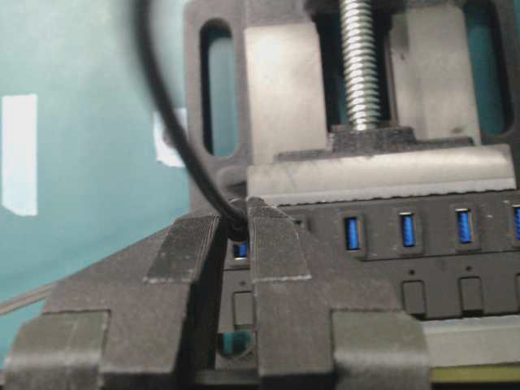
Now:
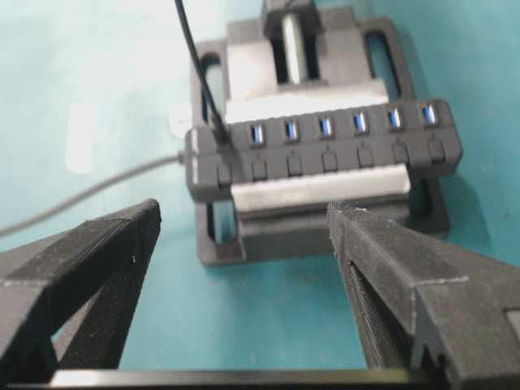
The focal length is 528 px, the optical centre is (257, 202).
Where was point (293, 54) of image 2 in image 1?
[356, 65]
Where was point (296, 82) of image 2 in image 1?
[361, 127]
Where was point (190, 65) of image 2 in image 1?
[184, 40]
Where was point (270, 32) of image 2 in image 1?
[317, 4]
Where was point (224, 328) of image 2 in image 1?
out of view
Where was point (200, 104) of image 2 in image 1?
[199, 115]
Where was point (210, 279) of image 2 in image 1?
out of view
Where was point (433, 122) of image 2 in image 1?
out of view
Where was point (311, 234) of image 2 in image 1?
out of view
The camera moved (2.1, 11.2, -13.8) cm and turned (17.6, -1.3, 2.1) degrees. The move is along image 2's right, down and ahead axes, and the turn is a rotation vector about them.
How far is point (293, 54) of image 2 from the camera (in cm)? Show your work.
In image 1: (356, 65)
Lens distortion: small
Corrected for the turn = (356, 65) rotated by (-17.6, 1.3, -2.1) degrees = (363, 226)
Shift in y = 226 - 54 = 172 px
Pixels from centre = 226 - 202 = 24 px
Depth = (focal length * move down - pixels from centre * move ahead) / shift = (528 * 11.2 - 24 * (-13.8)) / 172 = (5913.6 - (-331.2)) / 172 = 6244.8 / 172 = 36.3 cm
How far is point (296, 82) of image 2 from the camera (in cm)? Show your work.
In image 1: (361, 127)
Lens distortion: small
Corrected for the turn = (361, 127) rotated by (-17.6, 1.3, -2.1) degrees = (374, 286)
Shift in y = 286 - 82 = 204 px
Pixels from centre = 286 - 202 = 84 px
Depth = (focal length * move down - pixels from centre * move ahead) / shift = (528 * 11.2 - 84 * (-13.8)) / 204 = (5913.6 - (-1159.2)) / 204 = 7072.8 / 204 = 34.7 cm
